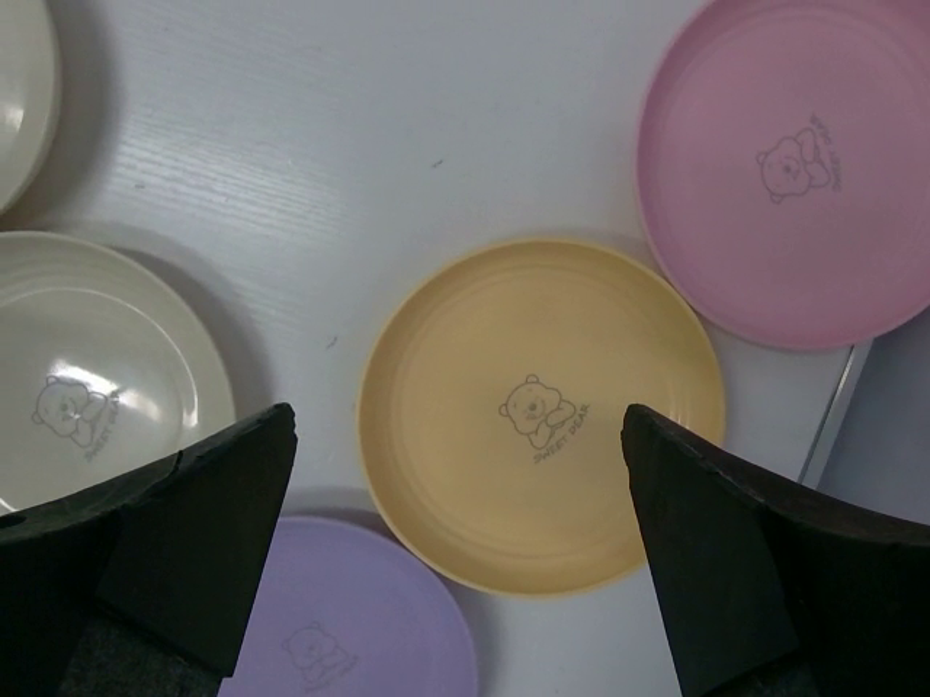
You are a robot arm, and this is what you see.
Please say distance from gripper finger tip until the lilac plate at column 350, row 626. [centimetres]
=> 25.1 centimetres away.
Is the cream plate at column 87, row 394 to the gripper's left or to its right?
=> Left, no doubt.
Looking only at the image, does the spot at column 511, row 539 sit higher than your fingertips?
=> No.
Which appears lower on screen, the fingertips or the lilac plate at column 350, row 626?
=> In the photo, the lilac plate at column 350, row 626 appears lower than the fingertips.
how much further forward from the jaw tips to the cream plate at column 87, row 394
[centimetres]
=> Roughly 9.8 centimetres ahead of the tips.
